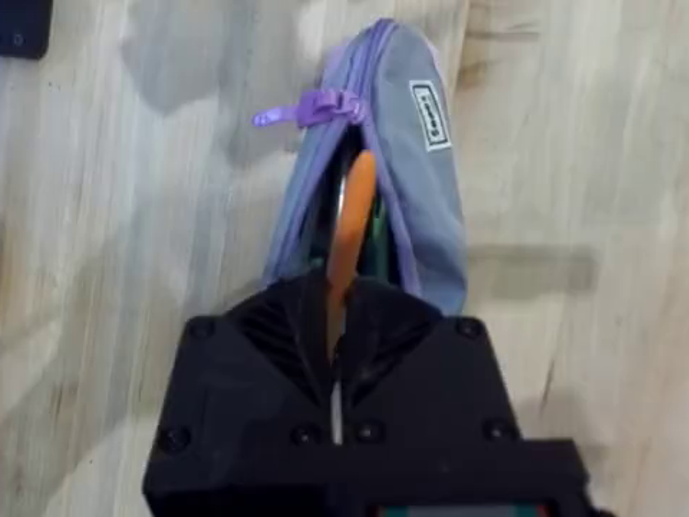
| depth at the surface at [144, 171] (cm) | 36.6 |
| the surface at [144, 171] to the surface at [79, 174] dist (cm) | 5.0 |
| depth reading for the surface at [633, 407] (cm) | 33.6 |
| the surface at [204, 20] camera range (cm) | 35.5 |
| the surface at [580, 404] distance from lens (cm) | 33.9 |
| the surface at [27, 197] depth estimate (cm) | 37.8 |
